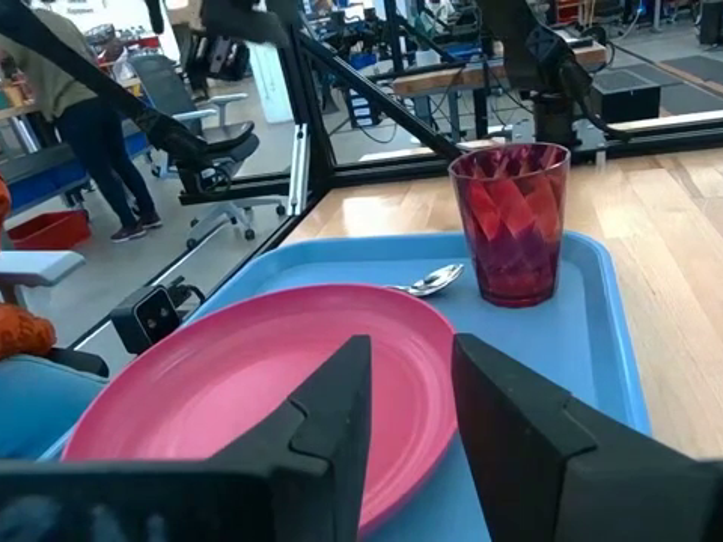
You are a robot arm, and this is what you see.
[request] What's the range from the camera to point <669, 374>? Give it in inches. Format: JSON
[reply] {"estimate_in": 11}
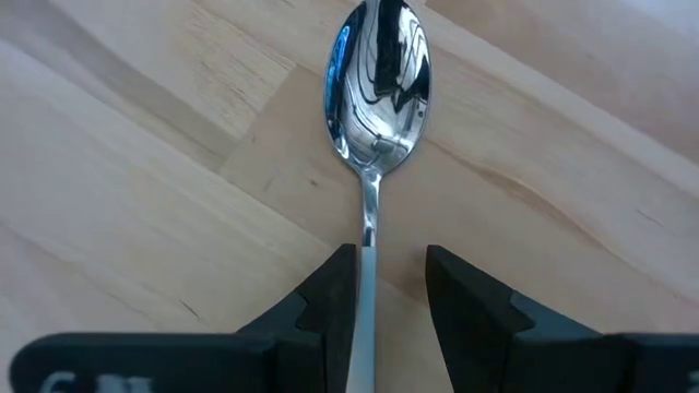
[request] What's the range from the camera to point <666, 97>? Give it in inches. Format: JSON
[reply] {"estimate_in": 5}
